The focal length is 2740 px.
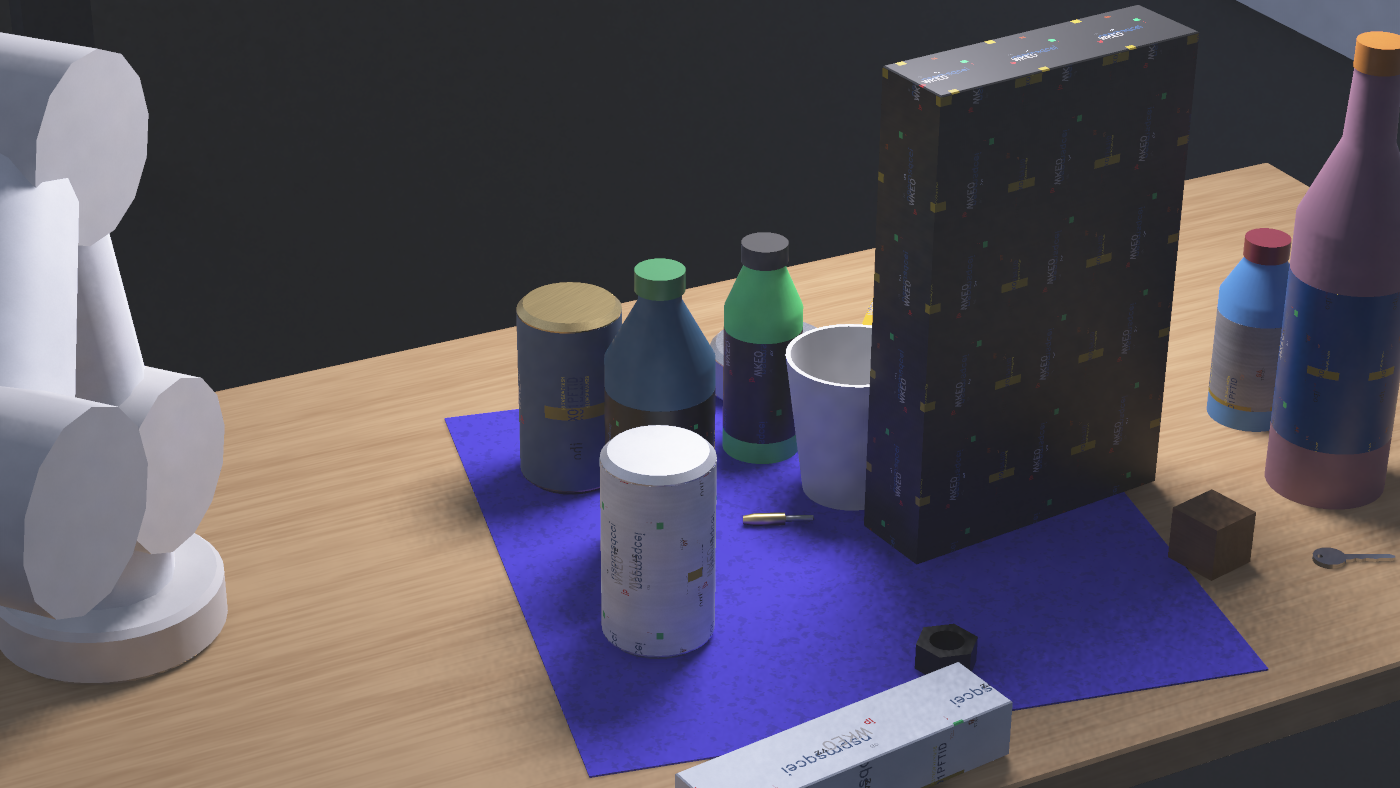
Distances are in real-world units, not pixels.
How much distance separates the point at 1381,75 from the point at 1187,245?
0.47 meters

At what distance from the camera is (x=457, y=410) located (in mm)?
1841

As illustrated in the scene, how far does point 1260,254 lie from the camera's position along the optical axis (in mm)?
1777

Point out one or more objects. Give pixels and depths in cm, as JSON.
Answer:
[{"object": "cube", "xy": [1211, 534], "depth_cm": 164.4}, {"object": "key", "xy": [1340, 558], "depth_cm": 167.6}]

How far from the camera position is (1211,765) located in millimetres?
2991

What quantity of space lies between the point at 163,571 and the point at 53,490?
33.9 cm

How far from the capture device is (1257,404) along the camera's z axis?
1.81 metres

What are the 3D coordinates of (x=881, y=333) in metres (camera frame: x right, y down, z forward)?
(0.108, -0.036, 1.636)

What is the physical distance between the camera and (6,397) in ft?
4.15

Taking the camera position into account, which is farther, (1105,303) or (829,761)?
(1105,303)

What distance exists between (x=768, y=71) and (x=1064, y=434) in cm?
315.3

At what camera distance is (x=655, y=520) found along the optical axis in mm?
1528

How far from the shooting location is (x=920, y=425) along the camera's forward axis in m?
1.63

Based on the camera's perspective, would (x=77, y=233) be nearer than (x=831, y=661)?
Yes

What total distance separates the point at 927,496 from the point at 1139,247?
20.0 centimetres

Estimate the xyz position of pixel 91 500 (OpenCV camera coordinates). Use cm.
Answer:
(-28.3, 5.0, 127.3)

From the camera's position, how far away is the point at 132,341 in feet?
4.92
